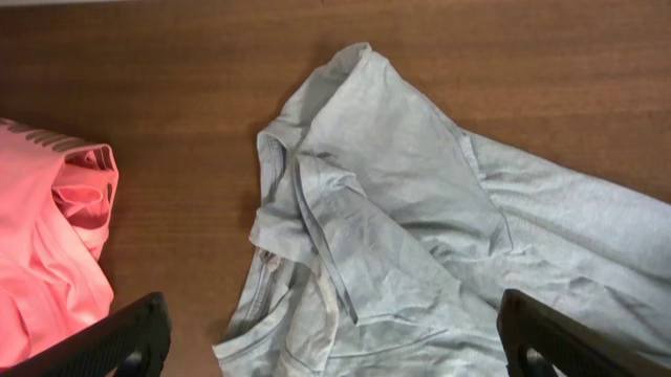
The horizontal offset in the image from the tool tip to the salmon-pink garment at pixel (x=59, y=176) is 22 centimetres left.
The depth of the pale blue-green soft cloth T-shirt at pixel (x=417, y=218) is 29 centimetres.
In this image, the pale blue-green soft cloth T-shirt at pixel (x=417, y=218) sits on the gripper's right.
